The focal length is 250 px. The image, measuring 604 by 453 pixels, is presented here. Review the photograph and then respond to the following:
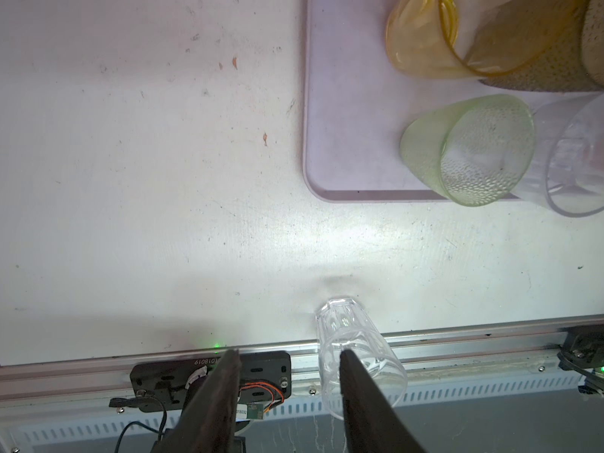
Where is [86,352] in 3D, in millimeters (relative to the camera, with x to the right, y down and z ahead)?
(-258, 140, 289)

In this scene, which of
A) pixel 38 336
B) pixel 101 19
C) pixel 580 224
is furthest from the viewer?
pixel 580 224

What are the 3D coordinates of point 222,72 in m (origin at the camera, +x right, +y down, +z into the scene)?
(-0.069, -0.124, 0.213)

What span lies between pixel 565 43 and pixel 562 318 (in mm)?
374

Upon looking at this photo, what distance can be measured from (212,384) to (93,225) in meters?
0.250

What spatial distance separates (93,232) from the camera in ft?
0.797

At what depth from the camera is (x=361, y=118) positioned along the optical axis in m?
0.242

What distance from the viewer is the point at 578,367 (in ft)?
1.271

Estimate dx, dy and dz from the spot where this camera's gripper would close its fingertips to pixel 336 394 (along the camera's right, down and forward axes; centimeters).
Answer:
(3.7, 10.0, 14.9)

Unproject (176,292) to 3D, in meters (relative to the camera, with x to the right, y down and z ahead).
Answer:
(-0.142, 0.070, 0.279)

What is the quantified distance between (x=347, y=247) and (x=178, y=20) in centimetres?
25.1

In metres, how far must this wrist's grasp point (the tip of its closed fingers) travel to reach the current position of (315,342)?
0.254

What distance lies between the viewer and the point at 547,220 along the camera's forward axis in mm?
314

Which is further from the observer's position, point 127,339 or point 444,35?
point 127,339

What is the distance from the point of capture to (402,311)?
33.3 centimetres

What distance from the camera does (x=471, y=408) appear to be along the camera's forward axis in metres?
0.413

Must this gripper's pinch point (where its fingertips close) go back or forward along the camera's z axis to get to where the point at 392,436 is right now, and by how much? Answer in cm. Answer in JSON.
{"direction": "back", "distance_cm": 3.5}

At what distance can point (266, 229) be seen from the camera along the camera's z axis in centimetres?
26.8

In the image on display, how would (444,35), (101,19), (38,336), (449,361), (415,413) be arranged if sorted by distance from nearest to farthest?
(444,35) < (101,19) < (38,336) < (449,361) < (415,413)

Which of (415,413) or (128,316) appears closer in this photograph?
(128,316)

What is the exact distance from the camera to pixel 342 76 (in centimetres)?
22.7

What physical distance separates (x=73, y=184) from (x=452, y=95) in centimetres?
36.6

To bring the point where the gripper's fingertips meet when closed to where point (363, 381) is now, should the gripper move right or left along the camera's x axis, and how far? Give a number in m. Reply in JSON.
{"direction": "right", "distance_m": 0.024}

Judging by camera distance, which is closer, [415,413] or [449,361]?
[449,361]

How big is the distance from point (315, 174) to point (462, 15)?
0.177m

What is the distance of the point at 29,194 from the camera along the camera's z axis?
223 millimetres

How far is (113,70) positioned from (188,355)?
0.295 m
